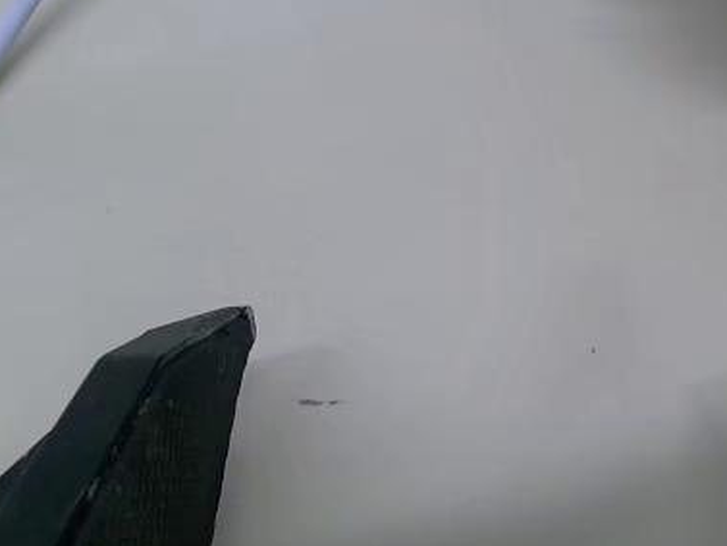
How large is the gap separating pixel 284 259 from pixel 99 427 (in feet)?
0.232

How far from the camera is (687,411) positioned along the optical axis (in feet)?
0.383

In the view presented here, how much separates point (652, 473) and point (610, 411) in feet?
0.038

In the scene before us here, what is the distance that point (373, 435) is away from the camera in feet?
0.370

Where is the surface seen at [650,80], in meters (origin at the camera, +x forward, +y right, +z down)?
(0.187, 0.073, -0.049)

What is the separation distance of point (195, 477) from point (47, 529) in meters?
0.023

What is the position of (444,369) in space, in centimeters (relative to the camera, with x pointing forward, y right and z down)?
(12.1, 1.3, 1.5)

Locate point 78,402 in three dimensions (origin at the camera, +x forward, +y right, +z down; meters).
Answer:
(0.072, -0.026, 0.012)

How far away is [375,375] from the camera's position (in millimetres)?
120

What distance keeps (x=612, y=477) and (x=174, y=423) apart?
0.212 ft

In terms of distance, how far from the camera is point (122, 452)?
6.7 cm

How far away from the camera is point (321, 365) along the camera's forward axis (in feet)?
0.396

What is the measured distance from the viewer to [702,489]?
0.108 meters

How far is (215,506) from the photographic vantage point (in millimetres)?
88

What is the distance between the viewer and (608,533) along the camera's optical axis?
103 mm

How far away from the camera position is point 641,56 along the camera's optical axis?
194 mm
